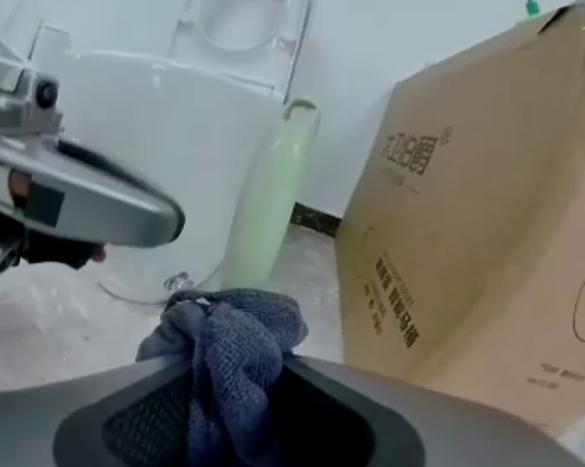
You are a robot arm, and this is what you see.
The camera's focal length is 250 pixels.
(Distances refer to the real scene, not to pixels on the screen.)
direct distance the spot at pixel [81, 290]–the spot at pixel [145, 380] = 501mm
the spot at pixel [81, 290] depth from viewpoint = 399mm
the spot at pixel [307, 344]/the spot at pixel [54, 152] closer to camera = the spot at pixel [54, 152]
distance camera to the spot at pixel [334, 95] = 898mm
